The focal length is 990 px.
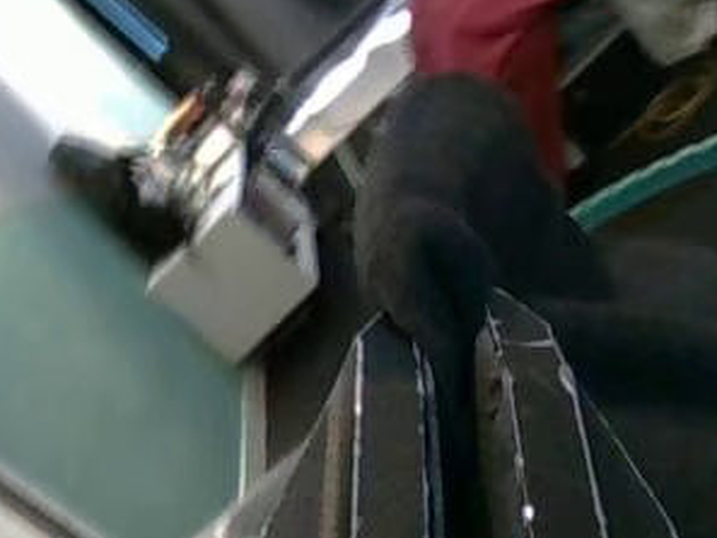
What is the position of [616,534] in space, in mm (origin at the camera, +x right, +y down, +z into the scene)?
(17, 18, 67)

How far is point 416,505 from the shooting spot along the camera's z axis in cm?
6.9

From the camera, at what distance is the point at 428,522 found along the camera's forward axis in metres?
0.068

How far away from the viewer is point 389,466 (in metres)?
0.072

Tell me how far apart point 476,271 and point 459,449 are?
0.063 feet

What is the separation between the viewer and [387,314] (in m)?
0.092

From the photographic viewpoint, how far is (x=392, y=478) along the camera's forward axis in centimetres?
7.1

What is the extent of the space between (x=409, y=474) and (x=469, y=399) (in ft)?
0.049

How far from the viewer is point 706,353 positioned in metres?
0.108

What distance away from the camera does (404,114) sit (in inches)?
4.95

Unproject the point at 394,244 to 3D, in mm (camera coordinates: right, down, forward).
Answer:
(3, -3, 95)

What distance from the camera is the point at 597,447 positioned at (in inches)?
2.90

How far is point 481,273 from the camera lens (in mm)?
93

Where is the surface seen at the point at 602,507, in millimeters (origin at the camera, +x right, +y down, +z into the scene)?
(17, 16, 68)
